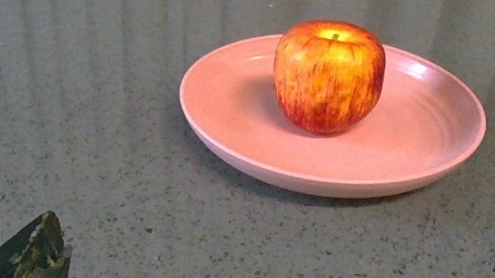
### Straight-line distance, gripper fingertips to the apple located at [329, 77]? Answer in mm.
210 millimetres

